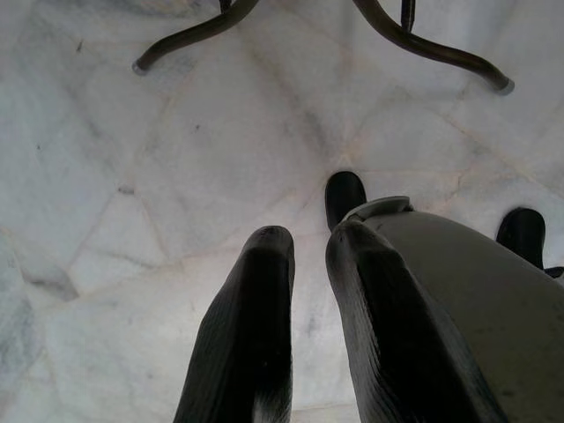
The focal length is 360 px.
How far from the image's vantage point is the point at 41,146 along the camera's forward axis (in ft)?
2.24

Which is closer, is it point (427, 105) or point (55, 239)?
point (427, 105)

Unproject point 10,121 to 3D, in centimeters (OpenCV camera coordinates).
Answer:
(-53.0, -17.0, 68.2)

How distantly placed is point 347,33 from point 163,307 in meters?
0.60

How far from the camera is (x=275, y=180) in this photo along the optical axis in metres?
0.65

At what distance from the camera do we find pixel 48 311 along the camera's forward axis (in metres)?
0.70

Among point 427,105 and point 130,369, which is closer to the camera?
point 427,105

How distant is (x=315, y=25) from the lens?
618 mm

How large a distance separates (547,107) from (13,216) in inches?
39.62

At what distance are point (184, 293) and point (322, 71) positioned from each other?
1.577ft

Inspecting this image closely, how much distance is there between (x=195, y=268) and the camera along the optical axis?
672 millimetres

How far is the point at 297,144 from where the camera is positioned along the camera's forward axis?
0.64 m

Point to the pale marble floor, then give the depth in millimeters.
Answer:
[132,175], 669 millimeters

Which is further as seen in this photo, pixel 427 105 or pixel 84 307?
pixel 84 307

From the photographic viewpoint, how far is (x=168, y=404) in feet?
2.29

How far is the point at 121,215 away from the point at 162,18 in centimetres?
36.8

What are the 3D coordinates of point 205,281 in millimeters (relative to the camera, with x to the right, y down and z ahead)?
(-150, 136, 673)

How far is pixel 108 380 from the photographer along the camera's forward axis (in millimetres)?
705
